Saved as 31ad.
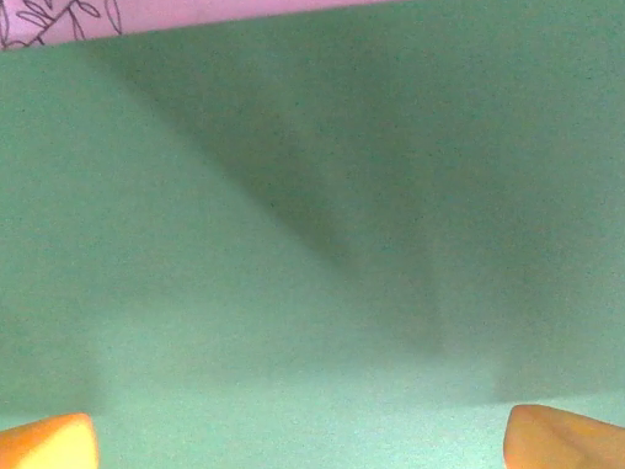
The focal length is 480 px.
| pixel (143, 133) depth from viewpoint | 0.085 metres |
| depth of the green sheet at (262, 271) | 0.092 metres |
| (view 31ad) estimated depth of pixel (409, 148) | 0.088 metres |
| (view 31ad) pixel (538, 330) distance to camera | 0.098 metres |
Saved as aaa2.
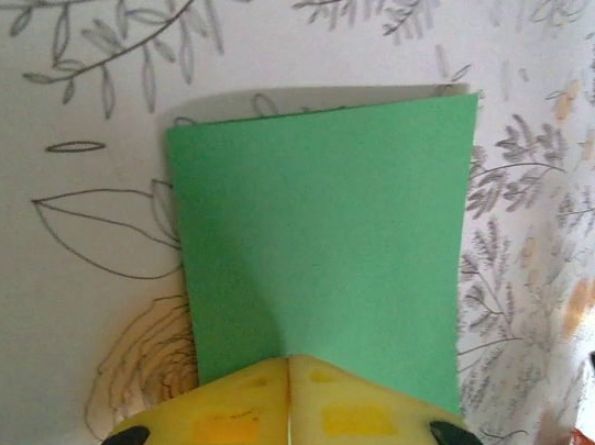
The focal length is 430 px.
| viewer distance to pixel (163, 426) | 0.063 metres |
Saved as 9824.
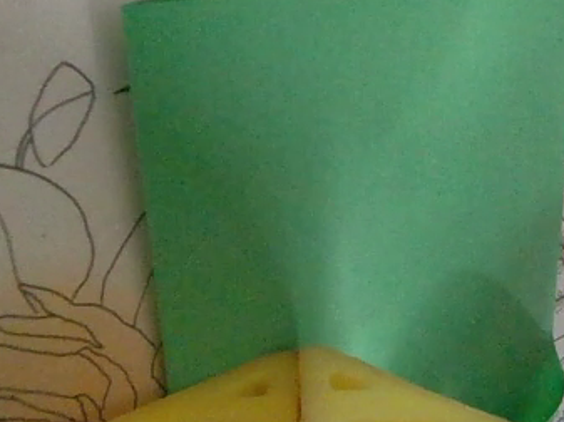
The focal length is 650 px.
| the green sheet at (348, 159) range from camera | 0.089 metres |
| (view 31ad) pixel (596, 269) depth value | 0.095 metres |
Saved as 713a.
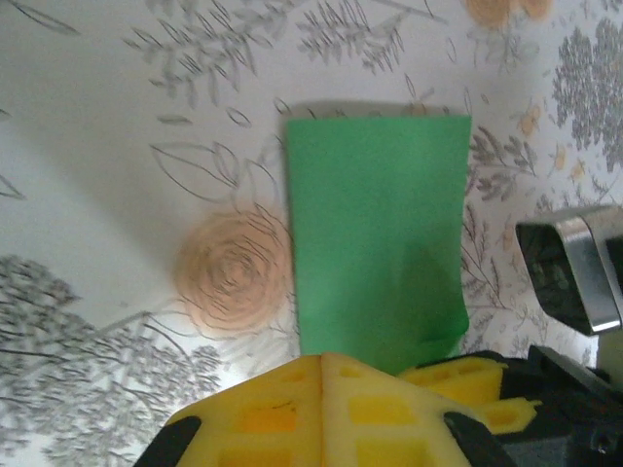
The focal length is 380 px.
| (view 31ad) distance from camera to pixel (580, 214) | 0.092 metres |
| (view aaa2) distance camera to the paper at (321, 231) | 0.090 metres |
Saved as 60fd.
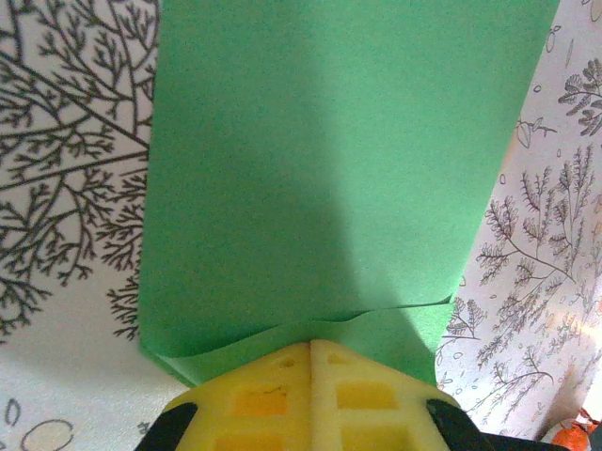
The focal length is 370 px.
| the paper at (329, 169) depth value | 0.078 metres |
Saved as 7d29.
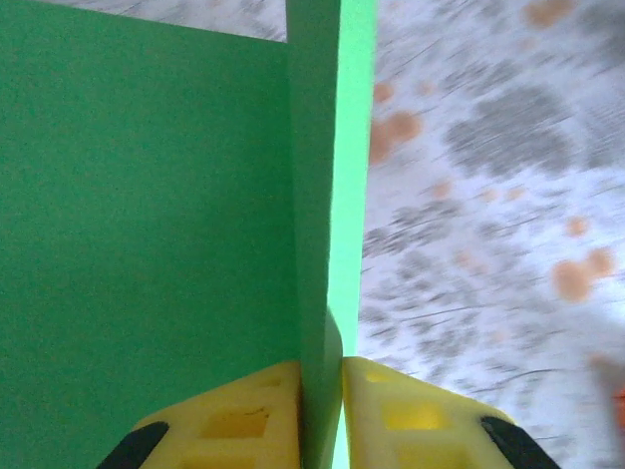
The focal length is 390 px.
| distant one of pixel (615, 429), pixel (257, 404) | pixel (615, 429) |
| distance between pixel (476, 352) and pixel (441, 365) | 0.033 metres |
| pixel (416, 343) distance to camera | 0.296 metres |
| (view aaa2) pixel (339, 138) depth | 0.089 metres |
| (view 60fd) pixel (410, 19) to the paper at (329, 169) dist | 0.036 metres |
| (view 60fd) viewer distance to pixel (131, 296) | 0.064 metres |
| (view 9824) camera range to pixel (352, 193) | 0.092 metres |
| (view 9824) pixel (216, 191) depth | 0.078 metres |
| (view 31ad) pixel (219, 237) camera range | 0.090 metres |
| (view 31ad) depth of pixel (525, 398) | 0.102 metres |
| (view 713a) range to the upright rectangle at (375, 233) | 0.152 metres |
